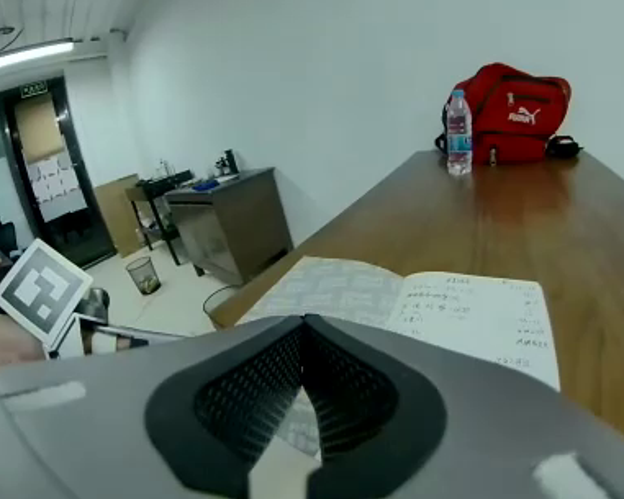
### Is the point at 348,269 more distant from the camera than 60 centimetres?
No.

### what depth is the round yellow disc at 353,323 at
I can't tell, because I don't see any round yellow disc.

